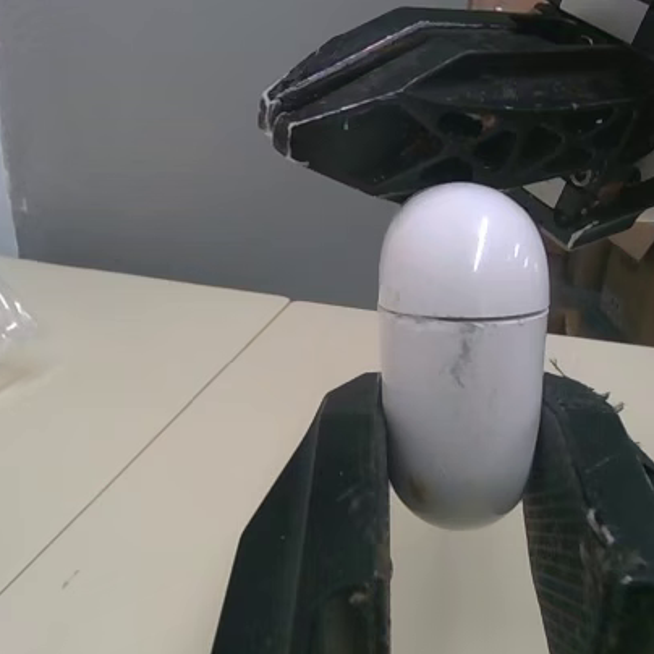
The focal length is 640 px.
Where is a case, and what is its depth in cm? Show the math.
Position in the image: (463, 355)
Endpoints: (462, 183), (462, 528)
Apparent size = 528 - 183 = 345 px
Physical size ≈ 4.3 cm
Depth = focal length × physical size / apparent size = 640 × 4.3 / 345 = 8.0 cm
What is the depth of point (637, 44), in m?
0.11
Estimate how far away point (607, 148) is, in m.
0.13
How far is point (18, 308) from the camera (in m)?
0.45
